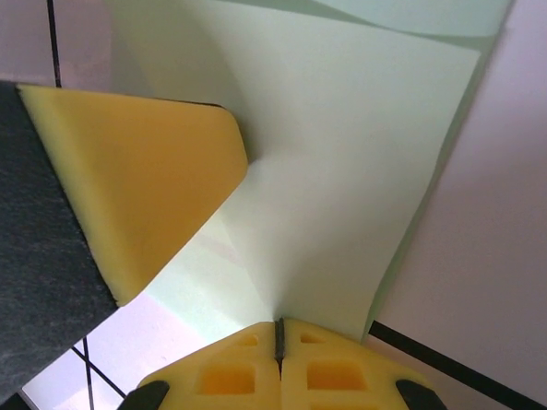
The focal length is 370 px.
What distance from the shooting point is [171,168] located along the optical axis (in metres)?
0.063

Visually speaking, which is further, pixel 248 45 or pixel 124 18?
pixel 124 18

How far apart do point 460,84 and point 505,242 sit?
0.027m

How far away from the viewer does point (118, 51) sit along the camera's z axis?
10.4 centimetres

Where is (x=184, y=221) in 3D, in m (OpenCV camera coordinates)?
(-0.016, 0.003, 0.065)

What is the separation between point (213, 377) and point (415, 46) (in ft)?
0.232

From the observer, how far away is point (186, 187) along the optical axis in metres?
0.066

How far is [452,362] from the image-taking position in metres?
0.071

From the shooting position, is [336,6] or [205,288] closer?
[336,6]

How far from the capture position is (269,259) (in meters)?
0.091

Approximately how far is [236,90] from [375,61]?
3.3 cm

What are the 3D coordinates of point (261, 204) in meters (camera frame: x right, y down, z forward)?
(-0.003, 0.000, 0.088)

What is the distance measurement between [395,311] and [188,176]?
1.96 inches

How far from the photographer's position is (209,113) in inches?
2.83

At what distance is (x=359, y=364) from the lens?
6.8cm

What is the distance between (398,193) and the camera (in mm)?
68

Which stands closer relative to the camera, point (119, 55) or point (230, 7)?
point (230, 7)

